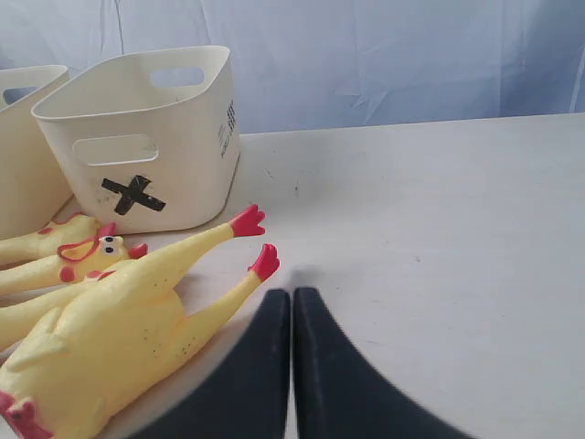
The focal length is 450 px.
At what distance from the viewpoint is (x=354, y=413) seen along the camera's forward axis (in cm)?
6.4

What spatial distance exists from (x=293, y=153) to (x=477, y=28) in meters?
0.35

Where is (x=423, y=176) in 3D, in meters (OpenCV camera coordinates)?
(0.157, -0.030, 0.534)

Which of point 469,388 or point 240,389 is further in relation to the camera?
point 469,388

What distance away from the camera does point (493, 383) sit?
29.9 cm

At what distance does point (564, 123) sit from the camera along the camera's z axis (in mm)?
606

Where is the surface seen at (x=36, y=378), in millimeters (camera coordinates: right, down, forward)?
(-138, 96, 246)

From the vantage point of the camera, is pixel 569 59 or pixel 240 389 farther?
pixel 569 59

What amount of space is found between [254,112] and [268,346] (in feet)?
2.49

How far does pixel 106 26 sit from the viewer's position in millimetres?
777

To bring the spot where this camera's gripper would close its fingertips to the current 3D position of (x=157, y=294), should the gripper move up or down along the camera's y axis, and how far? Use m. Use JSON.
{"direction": "down", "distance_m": 0.032}

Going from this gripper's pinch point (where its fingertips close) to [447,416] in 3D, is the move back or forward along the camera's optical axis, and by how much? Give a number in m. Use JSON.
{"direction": "forward", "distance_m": 0.164}

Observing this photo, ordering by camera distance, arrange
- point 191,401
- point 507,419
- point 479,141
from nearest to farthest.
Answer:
point 191,401
point 507,419
point 479,141

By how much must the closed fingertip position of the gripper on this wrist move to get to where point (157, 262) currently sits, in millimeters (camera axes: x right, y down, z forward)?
(-93, 11, 197)

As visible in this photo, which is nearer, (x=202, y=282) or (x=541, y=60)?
(x=202, y=282)

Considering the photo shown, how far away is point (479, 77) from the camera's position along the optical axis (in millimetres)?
726

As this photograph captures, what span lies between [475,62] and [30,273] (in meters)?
0.67

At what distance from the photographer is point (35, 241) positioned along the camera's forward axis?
45.7cm

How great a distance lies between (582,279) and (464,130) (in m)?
0.30

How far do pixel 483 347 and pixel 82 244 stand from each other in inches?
13.41

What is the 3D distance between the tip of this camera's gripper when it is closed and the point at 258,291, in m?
0.28

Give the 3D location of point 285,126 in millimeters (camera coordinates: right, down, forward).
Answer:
(-10, -136, 823)

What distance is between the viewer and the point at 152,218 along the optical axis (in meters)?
0.49

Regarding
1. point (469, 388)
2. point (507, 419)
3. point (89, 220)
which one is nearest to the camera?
point (507, 419)

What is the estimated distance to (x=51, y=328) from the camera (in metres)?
0.27

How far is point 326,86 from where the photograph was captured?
30.26 inches

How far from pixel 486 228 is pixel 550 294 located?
0.307ft
